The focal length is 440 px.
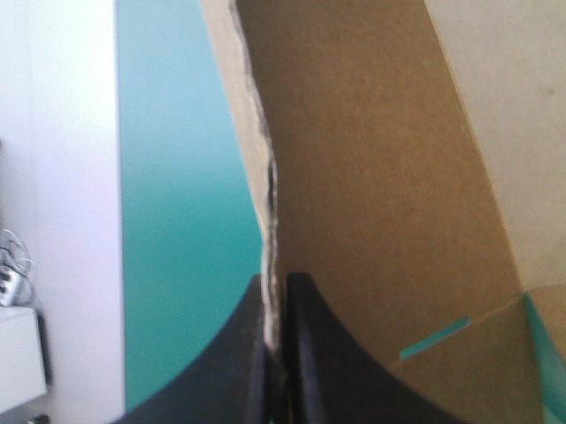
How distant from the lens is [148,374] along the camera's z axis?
0.53 m

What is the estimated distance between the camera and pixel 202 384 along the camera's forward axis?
6.8 centimetres

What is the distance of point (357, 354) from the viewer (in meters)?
0.08

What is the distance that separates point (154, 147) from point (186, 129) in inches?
2.06

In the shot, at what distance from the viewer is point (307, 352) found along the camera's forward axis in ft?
0.26

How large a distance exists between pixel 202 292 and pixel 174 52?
0.820 feet

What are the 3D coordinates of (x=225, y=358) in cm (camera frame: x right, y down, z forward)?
(-0.9, 2.9, 7.7)

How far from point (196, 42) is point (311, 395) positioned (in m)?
0.41

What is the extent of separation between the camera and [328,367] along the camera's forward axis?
7.4cm

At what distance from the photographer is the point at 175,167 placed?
1.514 ft

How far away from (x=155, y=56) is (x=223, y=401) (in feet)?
1.46

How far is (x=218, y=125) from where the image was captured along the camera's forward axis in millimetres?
422

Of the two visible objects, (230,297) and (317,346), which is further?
(230,297)

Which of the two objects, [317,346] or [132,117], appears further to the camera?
[132,117]

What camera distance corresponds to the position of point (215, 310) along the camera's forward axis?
459 millimetres

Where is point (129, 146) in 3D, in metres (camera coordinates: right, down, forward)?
(-0.170, -0.050, 0.497)

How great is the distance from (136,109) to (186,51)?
0.313 ft

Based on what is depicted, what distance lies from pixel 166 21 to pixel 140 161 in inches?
5.96

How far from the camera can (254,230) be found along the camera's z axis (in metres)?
0.42

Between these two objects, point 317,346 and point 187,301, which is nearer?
point 317,346

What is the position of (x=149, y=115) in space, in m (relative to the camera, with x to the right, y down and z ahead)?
(-0.139, -0.081, 0.472)
